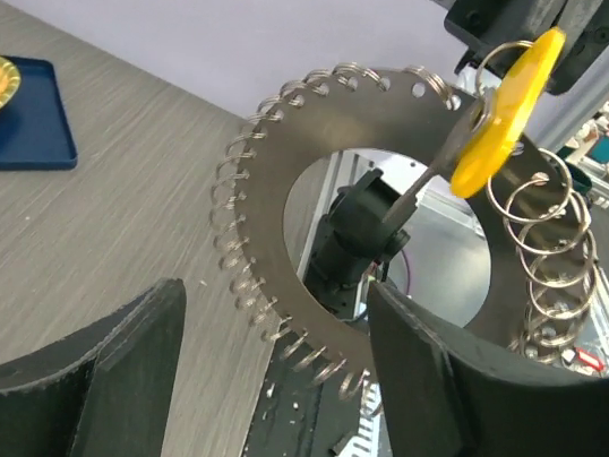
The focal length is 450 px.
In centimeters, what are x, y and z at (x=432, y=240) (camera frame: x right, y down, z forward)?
(20.6, 1.9, 72.2)

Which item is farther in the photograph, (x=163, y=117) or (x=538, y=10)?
(x=163, y=117)

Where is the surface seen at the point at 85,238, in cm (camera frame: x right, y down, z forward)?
(-23.2, 1.0, 45.8)

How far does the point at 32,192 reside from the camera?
0.47m

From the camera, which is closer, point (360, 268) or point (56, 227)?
point (56, 227)

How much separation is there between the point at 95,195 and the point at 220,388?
267 millimetres

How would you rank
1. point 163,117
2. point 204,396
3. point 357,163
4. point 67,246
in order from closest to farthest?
point 204,396, point 67,246, point 163,117, point 357,163

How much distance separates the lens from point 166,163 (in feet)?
1.94

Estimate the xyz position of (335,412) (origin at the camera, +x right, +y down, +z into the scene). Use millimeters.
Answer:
(31, 182, 438)

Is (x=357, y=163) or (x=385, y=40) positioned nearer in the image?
(x=385, y=40)

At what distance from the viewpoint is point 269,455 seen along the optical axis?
384 millimetres

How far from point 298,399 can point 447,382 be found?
381 millimetres

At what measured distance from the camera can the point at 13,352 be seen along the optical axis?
35.3 centimetres

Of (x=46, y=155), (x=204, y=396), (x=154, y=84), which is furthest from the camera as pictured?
(x=154, y=84)

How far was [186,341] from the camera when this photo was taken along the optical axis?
1.398 ft

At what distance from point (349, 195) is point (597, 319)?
564 millimetres

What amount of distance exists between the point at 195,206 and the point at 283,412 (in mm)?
273

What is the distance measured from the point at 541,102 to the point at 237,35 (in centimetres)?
48.6

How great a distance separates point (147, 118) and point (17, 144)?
185mm

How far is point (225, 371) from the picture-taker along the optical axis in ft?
1.38

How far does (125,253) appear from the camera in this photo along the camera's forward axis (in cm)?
46.4

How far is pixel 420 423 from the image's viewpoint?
9.4 centimetres

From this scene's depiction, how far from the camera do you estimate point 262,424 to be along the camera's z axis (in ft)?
1.31
